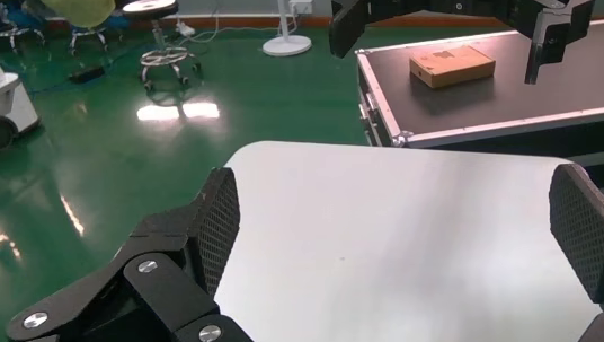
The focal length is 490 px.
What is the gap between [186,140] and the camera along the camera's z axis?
2.52m

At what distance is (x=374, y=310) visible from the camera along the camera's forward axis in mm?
542

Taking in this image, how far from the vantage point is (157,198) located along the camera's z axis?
7.079 feet

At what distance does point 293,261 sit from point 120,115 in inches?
95.10

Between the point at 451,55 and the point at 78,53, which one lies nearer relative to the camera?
the point at 451,55

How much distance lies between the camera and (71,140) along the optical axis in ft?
8.61

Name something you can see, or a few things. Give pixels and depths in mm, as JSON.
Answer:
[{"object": "black flight case", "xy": [580, 94], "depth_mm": 1429}]

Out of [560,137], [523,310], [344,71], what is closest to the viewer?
[523,310]

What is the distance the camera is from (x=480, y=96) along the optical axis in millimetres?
1463

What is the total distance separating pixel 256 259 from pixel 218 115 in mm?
2145

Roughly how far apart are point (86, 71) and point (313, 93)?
4.931ft

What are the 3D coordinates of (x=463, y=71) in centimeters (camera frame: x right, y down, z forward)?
(53.4, -32.8, 155.8)

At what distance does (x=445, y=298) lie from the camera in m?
0.54

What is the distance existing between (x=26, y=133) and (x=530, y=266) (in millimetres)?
2756

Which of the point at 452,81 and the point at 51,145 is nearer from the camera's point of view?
the point at 452,81

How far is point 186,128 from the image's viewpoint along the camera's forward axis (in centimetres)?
262.1

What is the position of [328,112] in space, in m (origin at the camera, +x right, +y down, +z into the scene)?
(0.150, -0.318, 2.652)

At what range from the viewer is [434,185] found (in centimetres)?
70.6
